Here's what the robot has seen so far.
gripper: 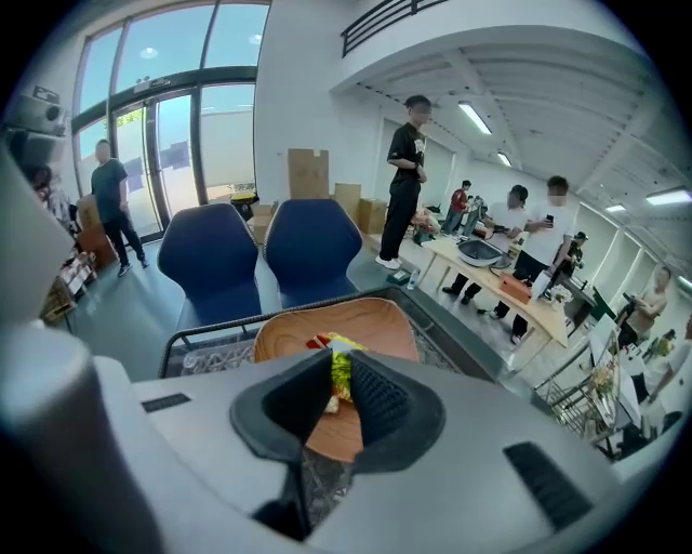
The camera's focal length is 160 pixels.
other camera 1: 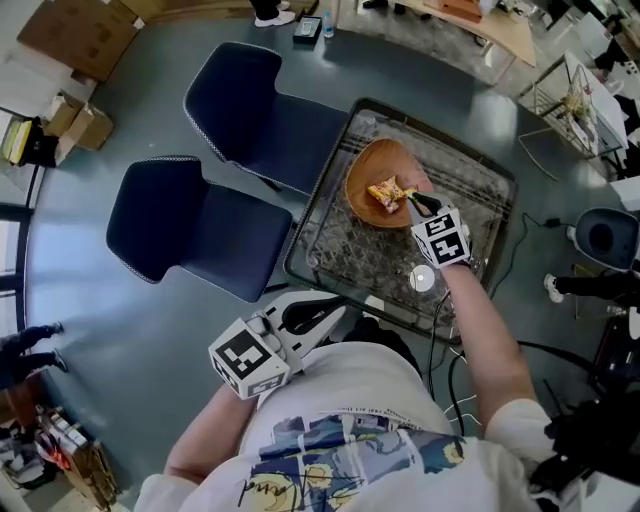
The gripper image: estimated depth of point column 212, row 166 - 1.99 metres
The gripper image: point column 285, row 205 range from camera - 0.62 metres
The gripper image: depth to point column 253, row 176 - 2.42 metres
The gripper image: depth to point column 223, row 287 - 0.67 metres
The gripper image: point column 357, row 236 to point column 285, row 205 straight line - 0.35 metres
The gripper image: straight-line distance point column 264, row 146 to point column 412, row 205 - 2.44 metres
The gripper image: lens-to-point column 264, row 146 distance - 2.04 metres
